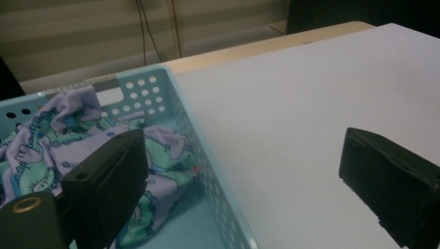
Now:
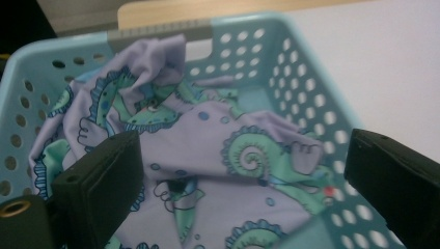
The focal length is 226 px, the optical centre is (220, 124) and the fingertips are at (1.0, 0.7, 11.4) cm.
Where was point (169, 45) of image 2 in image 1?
[82, 91]
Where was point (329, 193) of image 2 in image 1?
[196, 170]
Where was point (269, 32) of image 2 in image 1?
[159, 77]
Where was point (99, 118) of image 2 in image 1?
[34, 144]
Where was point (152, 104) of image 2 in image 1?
[74, 131]
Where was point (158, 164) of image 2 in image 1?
[68, 162]
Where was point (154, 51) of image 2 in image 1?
[70, 95]
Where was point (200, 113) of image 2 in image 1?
[109, 132]
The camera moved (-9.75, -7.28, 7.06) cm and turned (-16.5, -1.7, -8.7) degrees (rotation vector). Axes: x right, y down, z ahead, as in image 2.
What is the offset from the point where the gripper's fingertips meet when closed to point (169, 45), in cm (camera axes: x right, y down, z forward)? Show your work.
Same point in image 1: (82, 91)
Lens distortion: small
Without the rotation = (82, 91) rotated by (16.5, 1.7, 8.7) degrees = (90, -2)
Disparity in x = 90 - 169 = -79 px
Pixels from centre = 90 - 220 = -130 px
Depth = (focal length × move right - pixels from centre × move ahead) / disparity = (226 × (-9.75) - (-130) × 7.06) / (-79) = (-2203.5 - (-917.8)) / (-79) = -1285.7 / (-79) = 16.3 cm
Right of the camera = (x - centre x) × depth / focal length = (169 - 220) × 16.3 / 226 = -3.7 cm
Down from the camera = (y - centre y) × depth / focal length = (45 - 124) × 16.3 / 226 = -5.7 cm
From the fingertips = (right, down, depth) - fingertips = (-3.7, -5.7, 16.3) - (1.0, 0.7, 11.4) = (-4.7, -6.4, 4.9) cm
Between the fingers? no
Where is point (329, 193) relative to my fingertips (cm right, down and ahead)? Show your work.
Same point in image 1: (196, 170)
Lens distortion: small
Without the rotation = (196, 170) rotated by (16.5, 1.7, 8.7) degrees = (201, 101)
Disparity in x = 201 - 329 = -128 px
Pixels from centre = 201 - 220 = -19 px
Depth = (focal length × move right - pixels from centre × move ahead) / disparity = (226 × (-9.75) - (-19) × 7.06) / (-128) = (-2203.5 - (-134.14)) / (-128) = -2069.36 / (-128) = 16.2 cm
Right of the camera = (x - centre x) × depth / focal length = (329 - 220) × 16.2 / 226 = 7.8 cm
Down from the camera = (y - centre y) × depth / focal length = (193 - 124) × 16.2 / 226 = 4.9 cm
From the fingertips = (right, down, depth) - fingertips = (7.8, 4.9, 16.2) - (1.0, 0.7, 11.4) = (6.8, 4.2, 4.8) cm
Between the fingers? no
